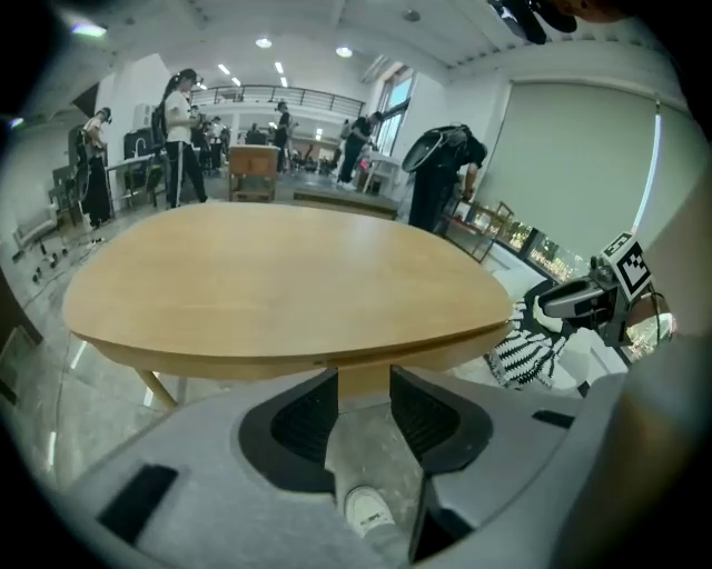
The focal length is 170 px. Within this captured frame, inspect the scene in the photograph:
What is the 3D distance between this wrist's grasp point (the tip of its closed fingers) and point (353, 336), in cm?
4.6

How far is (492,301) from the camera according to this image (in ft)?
0.921

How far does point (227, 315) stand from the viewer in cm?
13.2

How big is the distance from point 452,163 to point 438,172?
0.132 m

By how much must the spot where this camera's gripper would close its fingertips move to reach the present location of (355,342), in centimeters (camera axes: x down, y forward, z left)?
(0.0, 3.8, 1.3)

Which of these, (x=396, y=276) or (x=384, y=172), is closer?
(x=396, y=276)

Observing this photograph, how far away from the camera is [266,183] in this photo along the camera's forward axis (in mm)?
1997

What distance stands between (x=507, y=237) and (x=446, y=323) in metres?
2.124

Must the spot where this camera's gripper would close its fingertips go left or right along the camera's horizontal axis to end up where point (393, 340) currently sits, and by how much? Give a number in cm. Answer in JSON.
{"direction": "right", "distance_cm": 2.4}

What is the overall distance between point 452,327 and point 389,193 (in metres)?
3.309

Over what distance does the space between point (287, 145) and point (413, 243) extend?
3861 mm

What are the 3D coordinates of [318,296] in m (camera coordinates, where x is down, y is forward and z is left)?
(0.013, 0.185, 0.047)

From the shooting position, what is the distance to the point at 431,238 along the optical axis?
547 mm

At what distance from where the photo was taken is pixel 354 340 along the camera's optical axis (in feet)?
0.492

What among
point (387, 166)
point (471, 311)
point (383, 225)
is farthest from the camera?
point (387, 166)

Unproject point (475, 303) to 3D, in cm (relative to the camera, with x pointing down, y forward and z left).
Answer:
(3.4, 25.7, -19.7)

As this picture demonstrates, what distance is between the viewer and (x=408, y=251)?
0.372 m

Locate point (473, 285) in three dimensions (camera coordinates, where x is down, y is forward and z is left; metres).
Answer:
(0.001, 0.320, -0.239)

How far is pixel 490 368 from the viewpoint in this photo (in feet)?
2.259

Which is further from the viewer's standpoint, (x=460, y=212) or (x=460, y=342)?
(x=460, y=212)

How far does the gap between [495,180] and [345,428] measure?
8.362ft

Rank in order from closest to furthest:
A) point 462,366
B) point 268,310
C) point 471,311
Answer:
1. point 268,310
2. point 471,311
3. point 462,366

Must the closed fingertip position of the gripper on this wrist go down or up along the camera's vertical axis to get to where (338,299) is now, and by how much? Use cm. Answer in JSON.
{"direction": "up", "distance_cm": 3.6}

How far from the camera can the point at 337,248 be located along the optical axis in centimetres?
29.5

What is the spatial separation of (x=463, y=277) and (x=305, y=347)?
34.7 centimetres

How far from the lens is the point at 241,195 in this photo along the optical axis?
6.054 ft

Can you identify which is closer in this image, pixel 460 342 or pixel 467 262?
pixel 460 342
